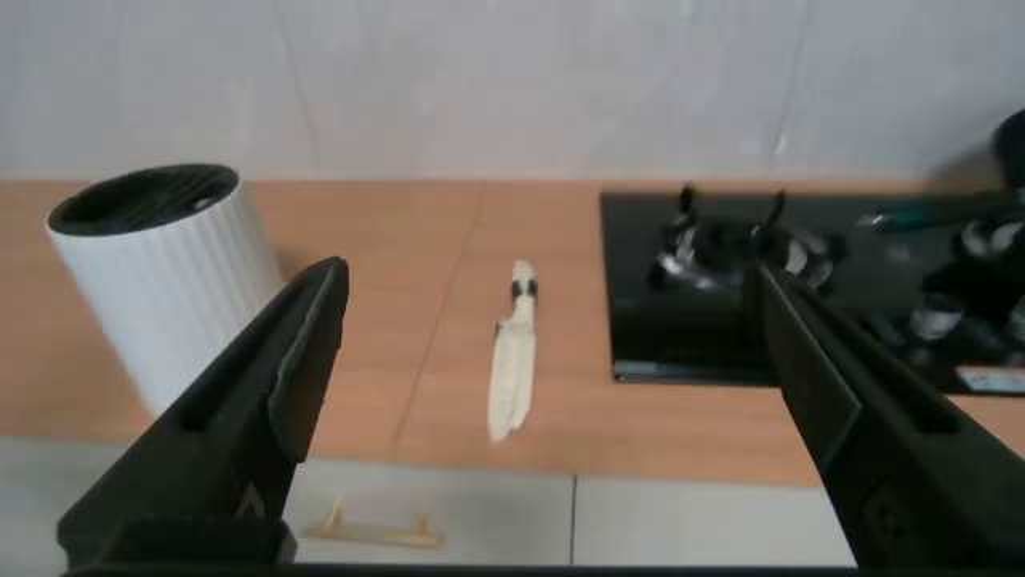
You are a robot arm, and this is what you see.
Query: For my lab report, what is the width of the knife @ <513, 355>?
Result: 1.7 inches
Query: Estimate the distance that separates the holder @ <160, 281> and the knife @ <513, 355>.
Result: 12.0 inches
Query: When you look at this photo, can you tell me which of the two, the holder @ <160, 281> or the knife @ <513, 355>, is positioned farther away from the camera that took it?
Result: the knife
